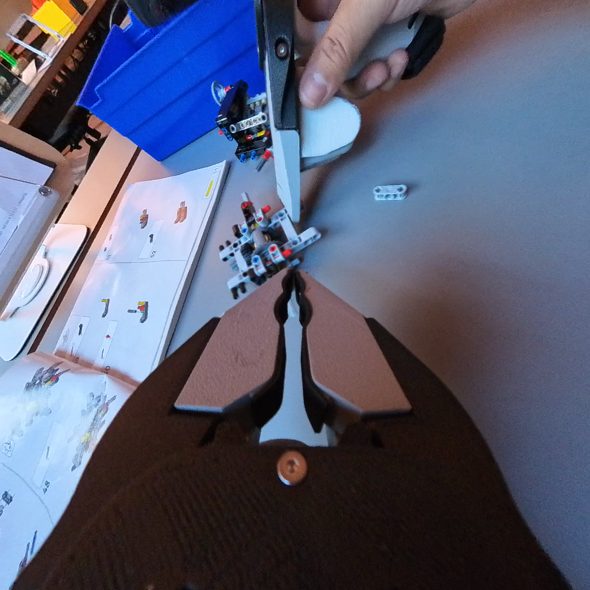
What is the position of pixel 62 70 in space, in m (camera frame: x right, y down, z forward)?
(-1.255, -1.211, 1.335)

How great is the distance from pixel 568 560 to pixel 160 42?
464mm

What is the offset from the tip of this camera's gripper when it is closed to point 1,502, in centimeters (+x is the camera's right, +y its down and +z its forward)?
(-28.2, 21.4, 8.6)

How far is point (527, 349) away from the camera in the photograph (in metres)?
0.126

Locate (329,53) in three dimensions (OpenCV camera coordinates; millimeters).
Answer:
(19, -134, 138)

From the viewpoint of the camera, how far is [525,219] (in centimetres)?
14.7

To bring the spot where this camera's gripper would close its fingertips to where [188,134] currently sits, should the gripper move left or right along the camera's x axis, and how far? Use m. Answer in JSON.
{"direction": "left", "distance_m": 0.149}

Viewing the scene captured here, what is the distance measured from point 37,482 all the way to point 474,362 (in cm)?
37.3

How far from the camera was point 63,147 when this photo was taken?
5.398ft

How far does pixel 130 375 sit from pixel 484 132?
35.4 centimetres

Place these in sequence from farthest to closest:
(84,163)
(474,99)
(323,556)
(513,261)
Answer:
(84,163), (474,99), (513,261), (323,556)

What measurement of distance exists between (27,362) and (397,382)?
1.259 ft

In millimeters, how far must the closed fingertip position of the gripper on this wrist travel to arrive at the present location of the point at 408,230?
89

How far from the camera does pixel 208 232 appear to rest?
271 millimetres

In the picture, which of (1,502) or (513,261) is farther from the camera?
(1,502)

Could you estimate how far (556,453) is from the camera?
0.110m

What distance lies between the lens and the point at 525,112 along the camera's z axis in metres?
0.168

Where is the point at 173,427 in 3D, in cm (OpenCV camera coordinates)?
(-3.0, 3.2, 6.0)

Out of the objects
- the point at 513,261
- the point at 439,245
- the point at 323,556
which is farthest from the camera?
the point at 439,245

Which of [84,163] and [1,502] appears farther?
[84,163]

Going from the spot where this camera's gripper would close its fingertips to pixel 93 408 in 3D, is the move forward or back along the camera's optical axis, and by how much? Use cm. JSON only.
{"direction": "forward", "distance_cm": 7.4}

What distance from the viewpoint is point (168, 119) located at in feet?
1.059

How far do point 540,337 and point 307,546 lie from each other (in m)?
0.150

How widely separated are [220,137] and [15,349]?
417 mm

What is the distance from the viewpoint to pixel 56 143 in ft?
4.884

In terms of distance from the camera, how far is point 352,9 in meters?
0.130

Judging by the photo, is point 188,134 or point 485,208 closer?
point 485,208
